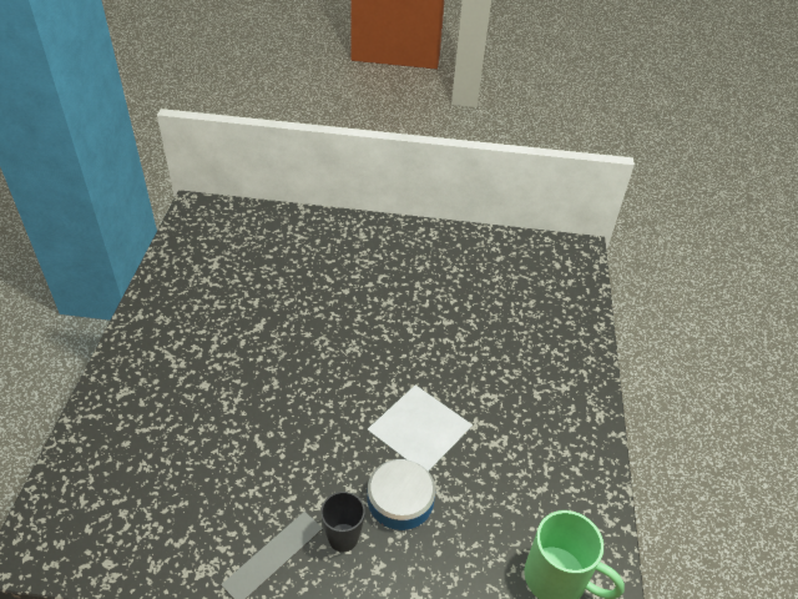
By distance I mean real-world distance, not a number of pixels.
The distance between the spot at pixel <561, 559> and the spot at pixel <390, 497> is 220 millimeters.
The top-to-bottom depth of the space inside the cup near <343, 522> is 63 millimeters.
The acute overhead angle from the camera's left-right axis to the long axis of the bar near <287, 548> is 47°.
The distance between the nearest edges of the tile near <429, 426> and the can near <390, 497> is 10 millimeters.
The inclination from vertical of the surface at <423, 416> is 90°.
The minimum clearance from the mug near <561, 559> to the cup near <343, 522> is 197 millimeters.
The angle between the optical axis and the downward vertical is 44°.
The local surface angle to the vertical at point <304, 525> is 90°.
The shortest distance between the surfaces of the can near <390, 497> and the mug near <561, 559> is 128 millimeters.
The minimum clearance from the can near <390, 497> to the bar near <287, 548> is 62 millimeters.
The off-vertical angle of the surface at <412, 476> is 90°.
